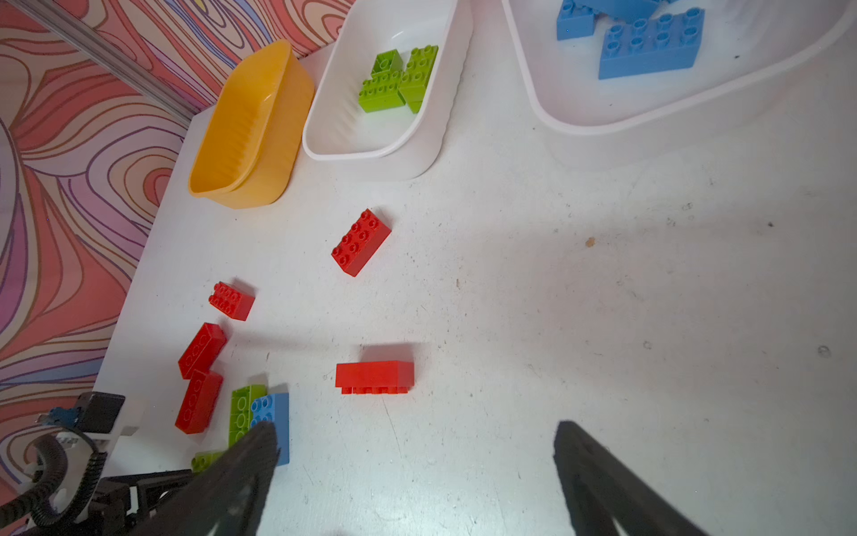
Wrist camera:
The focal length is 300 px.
If paint floods the photo upward from the bottom, does the red lego @ (367, 235) stay clear of it longer than the blue lego @ (656, 45)? -> no
If a person has spotted the blue lego @ (656, 45), is looking leftward in the picture the right advice for finding the red lego @ (367, 235)? -> yes
As a diptych made by cutting this image in two, which panel omits the blue lego @ (656, 45), left or right? -> left
